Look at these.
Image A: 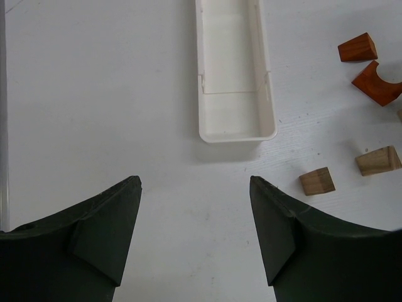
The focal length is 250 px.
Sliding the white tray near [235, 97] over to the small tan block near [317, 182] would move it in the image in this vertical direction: down.
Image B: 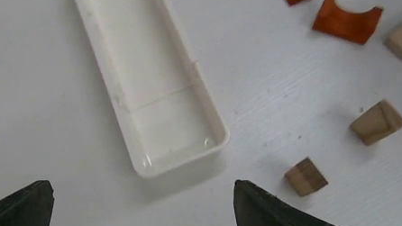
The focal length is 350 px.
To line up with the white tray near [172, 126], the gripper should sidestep right.
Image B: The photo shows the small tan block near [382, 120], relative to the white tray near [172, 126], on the right.
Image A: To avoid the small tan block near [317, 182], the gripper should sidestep left.
